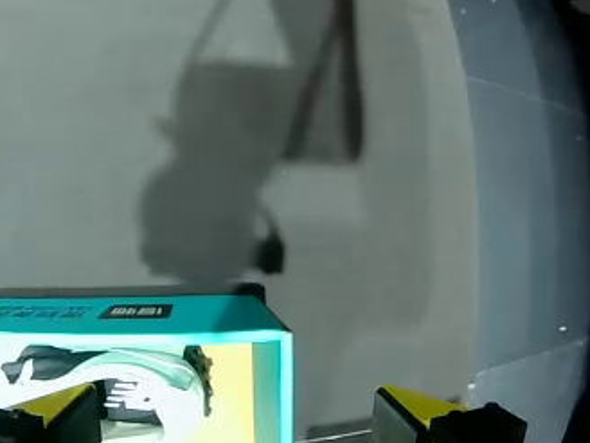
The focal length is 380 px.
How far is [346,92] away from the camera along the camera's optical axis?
0.402 meters

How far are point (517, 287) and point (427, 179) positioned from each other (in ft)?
4.301

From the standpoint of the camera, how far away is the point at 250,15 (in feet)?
1.243

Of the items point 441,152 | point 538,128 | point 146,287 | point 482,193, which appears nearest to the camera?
point 146,287

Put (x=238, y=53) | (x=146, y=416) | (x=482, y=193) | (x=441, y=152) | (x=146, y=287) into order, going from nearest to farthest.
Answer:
1. (x=146, y=416)
2. (x=146, y=287)
3. (x=238, y=53)
4. (x=441, y=152)
5. (x=482, y=193)

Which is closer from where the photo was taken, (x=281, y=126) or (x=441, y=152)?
(x=281, y=126)

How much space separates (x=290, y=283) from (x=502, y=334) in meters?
1.410

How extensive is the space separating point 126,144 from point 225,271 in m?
0.160

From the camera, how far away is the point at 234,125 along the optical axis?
0.372 m

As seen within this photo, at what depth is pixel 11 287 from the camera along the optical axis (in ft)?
1.021

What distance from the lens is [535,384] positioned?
146.8 cm

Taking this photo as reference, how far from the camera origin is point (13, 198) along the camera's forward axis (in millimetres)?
315

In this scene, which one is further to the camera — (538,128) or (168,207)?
(538,128)

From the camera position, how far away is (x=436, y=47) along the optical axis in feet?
1.430

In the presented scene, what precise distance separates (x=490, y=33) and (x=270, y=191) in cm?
162.1

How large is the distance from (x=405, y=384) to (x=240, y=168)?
31.2cm

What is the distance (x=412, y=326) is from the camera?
0.416 m

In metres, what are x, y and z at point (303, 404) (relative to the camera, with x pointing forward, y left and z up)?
(0.383, -0.012, -0.198)

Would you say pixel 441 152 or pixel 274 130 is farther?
pixel 441 152

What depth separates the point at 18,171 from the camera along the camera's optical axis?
31.7 centimetres

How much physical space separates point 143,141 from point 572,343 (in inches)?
83.76

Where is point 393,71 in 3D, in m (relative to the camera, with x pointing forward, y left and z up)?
(0.418, -0.119, 0.178)

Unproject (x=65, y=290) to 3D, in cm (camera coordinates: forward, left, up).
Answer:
(32.7, 22.8, -6.7)
